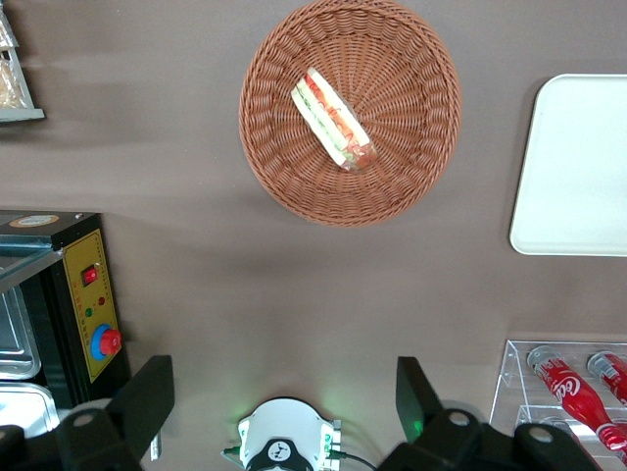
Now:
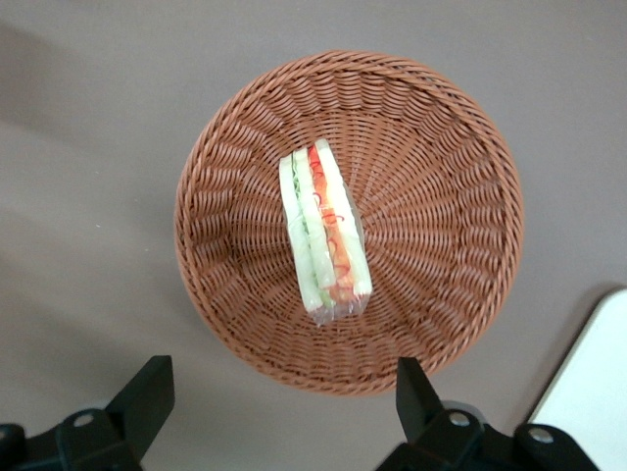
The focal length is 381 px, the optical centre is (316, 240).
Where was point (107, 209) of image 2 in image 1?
[201, 170]
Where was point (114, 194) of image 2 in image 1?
[201, 159]
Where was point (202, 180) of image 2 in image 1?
[251, 124]
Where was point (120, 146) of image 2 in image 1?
[193, 128]
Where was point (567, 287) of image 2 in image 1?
[510, 94]
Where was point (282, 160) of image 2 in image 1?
[292, 92]
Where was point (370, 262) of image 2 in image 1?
[371, 132]
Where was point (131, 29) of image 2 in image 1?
[168, 51]
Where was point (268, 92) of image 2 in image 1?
[267, 53]
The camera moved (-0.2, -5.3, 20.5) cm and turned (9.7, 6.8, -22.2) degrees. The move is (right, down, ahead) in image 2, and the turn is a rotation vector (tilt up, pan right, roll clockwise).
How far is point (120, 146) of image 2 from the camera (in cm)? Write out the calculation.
In image 1: (193, 128)
Lens distortion: small
With the camera's turn undone = (193, 128) rotated by (-9.7, -6.8, 22.2) degrees = (189, 145)
Parallax in x = 189 - 120 = 69 px
Pixels from centre = 189 - 316 = -127 px
Depth = (focal length × move right - pixels from centre × move ahead) / parallax = (381 × (-0.2) - (-127) × 20.5) / 69 = (-76.2 - (-2603.5)) / 69 = 2527.3 / 69 = 36.6 cm
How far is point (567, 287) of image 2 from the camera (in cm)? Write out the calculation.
In image 1: (510, 94)
Lens distortion: small
With the camera's turn undone = (510, 94) rotated by (-9.7, -6.8, 22.2) degrees = (477, 236)
Parallax in x = 477 - 567 = -90 px
Pixels from centre = 477 - 316 = 161 px
Depth = (focal length × move right - pixels from centre × move ahead) / parallax = (381 × (-0.2) - 161 × 20.5) / (-90) = (-76.2 - 3300.5) / (-90) = -3376.7 / (-90) = 37.5 cm
